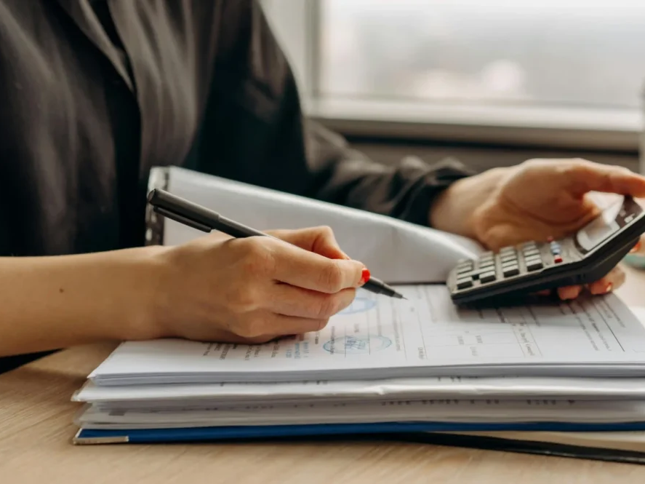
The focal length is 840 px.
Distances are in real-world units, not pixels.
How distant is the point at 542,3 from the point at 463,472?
113 centimetres

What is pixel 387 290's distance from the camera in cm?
65

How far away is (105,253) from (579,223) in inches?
16.5

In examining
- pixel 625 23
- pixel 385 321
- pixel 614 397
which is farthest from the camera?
pixel 625 23

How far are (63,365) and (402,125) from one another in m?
0.91

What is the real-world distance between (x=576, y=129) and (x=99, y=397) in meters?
1.02

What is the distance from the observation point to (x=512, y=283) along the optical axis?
2.05 feet

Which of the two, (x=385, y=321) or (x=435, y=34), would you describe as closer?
(x=385, y=321)

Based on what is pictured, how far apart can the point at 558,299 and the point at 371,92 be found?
972mm

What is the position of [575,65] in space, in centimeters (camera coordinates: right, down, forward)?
(44, -30, 143)

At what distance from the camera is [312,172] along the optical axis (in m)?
1.01

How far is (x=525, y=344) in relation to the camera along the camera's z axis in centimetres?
54

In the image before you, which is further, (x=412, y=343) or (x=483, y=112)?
(x=483, y=112)

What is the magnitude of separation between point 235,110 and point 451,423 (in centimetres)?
61

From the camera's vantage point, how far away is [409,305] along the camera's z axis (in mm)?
652

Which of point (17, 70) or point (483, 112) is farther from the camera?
point (483, 112)

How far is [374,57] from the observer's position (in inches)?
60.7

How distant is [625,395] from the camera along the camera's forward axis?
1.58ft

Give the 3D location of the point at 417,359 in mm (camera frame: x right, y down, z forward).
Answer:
(59, 73, 517)

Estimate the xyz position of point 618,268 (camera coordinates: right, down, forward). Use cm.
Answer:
(24, 2, 68)

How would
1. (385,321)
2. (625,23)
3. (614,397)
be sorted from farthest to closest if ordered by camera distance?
(625,23) > (385,321) > (614,397)

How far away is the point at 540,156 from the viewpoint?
1.36 meters

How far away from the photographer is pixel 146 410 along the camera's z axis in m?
0.51
